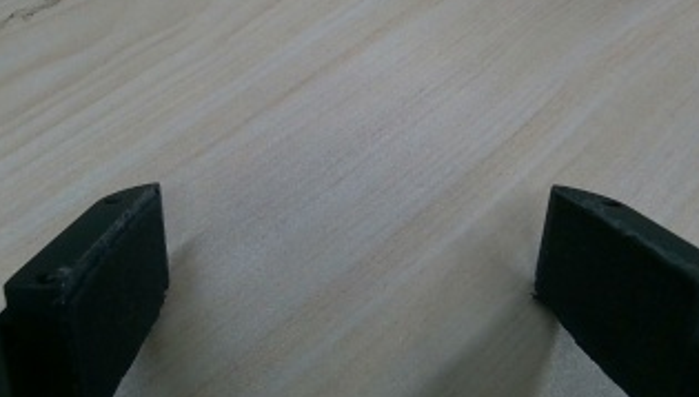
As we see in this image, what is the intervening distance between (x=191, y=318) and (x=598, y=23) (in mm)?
139

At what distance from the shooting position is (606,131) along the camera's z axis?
128mm

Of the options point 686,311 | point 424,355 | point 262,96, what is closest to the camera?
point 686,311

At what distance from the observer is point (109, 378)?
6.6cm

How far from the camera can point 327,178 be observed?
11.6cm

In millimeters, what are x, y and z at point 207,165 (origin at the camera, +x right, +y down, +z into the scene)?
(-35, -8, 114)

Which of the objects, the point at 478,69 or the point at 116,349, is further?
the point at 478,69

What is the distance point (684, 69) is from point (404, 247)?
98 mm

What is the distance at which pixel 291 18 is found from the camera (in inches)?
5.43

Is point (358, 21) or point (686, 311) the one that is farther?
point (358, 21)

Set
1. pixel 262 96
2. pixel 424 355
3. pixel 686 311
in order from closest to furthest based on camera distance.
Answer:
pixel 686 311, pixel 424 355, pixel 262 96

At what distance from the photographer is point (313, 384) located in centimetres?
9.5

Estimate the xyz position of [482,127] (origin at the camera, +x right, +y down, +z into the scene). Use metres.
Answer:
(0.034, -0.018, 0.126)

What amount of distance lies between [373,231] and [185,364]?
49mm

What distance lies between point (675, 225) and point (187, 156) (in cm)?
11.6

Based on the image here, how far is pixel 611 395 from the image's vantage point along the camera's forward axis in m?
0.10

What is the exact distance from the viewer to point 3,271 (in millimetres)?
99

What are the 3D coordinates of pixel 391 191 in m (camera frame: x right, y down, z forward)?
(0.010, -0.002, 0.115)

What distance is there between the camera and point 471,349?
101 millimetres

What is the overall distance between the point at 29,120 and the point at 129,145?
0.03 m

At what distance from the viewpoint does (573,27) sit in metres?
0.14

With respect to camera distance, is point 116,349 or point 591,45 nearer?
point 116,349

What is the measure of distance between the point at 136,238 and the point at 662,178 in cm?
12.0
